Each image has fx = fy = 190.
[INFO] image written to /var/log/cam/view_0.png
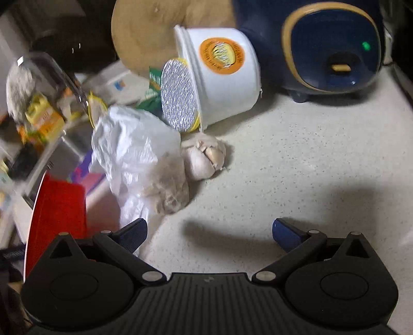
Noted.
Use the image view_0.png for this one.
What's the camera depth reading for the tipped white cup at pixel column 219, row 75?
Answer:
Roughly 16.8 cm.
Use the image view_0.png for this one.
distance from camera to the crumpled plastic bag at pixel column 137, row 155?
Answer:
Roughly 17.3 cm.
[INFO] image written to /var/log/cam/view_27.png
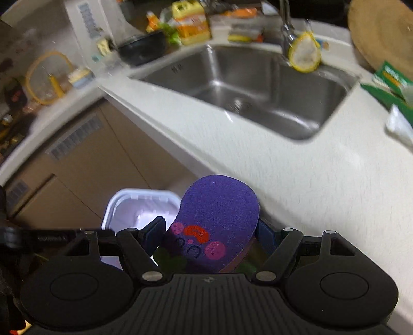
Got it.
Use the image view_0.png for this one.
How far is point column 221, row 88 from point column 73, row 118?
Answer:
Roughly 83.3 cm.
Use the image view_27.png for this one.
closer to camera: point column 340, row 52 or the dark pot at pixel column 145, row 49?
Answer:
Point column 340, row 52.
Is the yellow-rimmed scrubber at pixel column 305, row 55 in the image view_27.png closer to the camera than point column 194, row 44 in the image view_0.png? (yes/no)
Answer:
No.
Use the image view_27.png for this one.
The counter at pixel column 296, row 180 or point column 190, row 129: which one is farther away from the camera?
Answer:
Point column 190, row 129.
